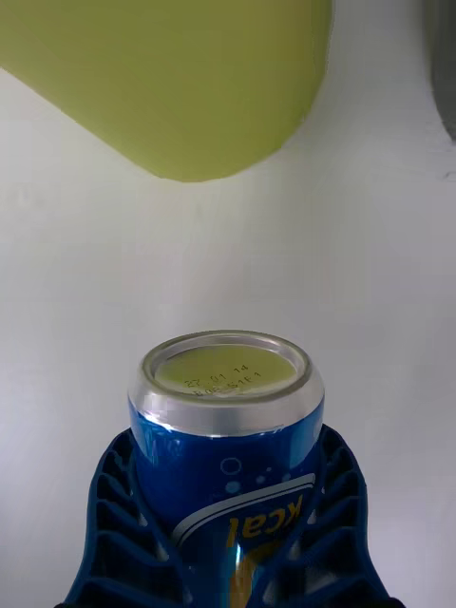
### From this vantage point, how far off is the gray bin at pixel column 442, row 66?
20.3 centimeters.

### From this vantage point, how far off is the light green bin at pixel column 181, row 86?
13.7 centimeters.

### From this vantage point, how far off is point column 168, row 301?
23.1 centimeters.

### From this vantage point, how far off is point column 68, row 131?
26.2 centimeters.

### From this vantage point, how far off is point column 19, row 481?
24.6 centimeters.

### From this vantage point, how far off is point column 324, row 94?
21.9 centimeters.

